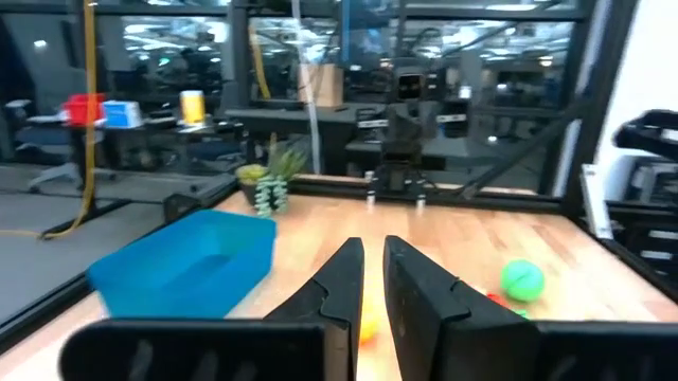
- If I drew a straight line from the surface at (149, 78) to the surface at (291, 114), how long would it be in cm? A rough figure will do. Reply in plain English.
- About 284 cm, straight-line.
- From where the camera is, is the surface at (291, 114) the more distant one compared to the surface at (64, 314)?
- yes
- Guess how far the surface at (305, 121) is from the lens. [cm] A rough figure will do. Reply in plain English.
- Close to 107 cm.
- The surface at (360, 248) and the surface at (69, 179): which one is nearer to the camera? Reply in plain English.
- It's the surface at (360, 248).
